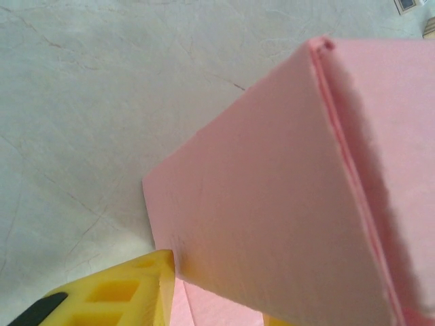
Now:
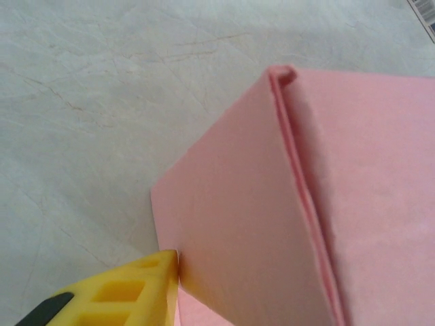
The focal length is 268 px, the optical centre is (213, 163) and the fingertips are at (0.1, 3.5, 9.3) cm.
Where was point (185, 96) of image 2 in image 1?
[171, 42]
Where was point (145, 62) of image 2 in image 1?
[128, 2]
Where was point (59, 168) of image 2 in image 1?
[38, 109]
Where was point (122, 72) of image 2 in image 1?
[103, 9]
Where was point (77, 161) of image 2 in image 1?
[58, 103]
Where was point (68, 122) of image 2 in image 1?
[45, 60]
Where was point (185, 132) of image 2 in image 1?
[173, 81]
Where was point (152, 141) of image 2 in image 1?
[138, 88]
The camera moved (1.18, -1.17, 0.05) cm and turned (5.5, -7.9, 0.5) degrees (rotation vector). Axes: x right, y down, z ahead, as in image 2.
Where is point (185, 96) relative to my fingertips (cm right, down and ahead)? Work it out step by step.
Same point in image 1: (171, 42)
Lens distortion: small
Corrected for the turn = (171, 42) rotated by (-5.5, 7.9, -0.5) degrees = (208, 73)
Shift in x = 208 − 185 = 23 px
Pixels from centre = 208 − 213 = -5 px
Depth = (focal length × move right − pixels from centre × move ahead) / shift = (268 × 1.18 − (-5) × 0.05) / 23 = (316.24 − (-0.25)) / 23 = 316.49 / 23 = 13.8 cm
Right of the camera = (x − centre x) × depth / focal length = (185 − 213) × 13.8 / 268 = -1.4 cm
Down from the camera = (y − centre y) × depth / focal length = (96 − 163) × 13.8 / 268 = -3.5 cm
From the fingertips = (right, down, depth) − fingertips = (-1.4, -3.5, 13.8) − (0.1, 3.5, 9.3) = (-1.5, -7.0, 4.5) cm
Between the fingers? no
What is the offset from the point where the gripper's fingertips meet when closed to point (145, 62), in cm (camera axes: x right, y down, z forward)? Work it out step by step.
Same point in image 1: (128, 2)
Lens distortion: small
Corrected for the turn = (128, 2) rotated by (-5.5, 7.9, -0.5) degrees = (169, 40)
Shift in x = 169 − 145 = 24 px
Pixels from centre = 169 − 213 = -44 px
Depth = (focal length × move right − pixels from centre × move ahead) / shift = (268 × 1.18 − (-44) × 0.05) / 24 = (316.24 − (-2.2)) / 24 = 318.44 / 24 = 13.3 cm
Right of the camera = (x − centre x) × depth / focal length = (145 − 213) × 13.3 / 268 = -3.4 cm
Down from the camera = (y − centre y) × depth / focal length = (62 − 163) × 13.3 / 268 = -5.0 cm
From the fingertips = (right, down, depth) − fingertips = (-3.4, -5.0, 13.3) − (0.1, 3.5, 9.3) = (-3.5, -8.5, 4.0) cm
Between the fingers? no
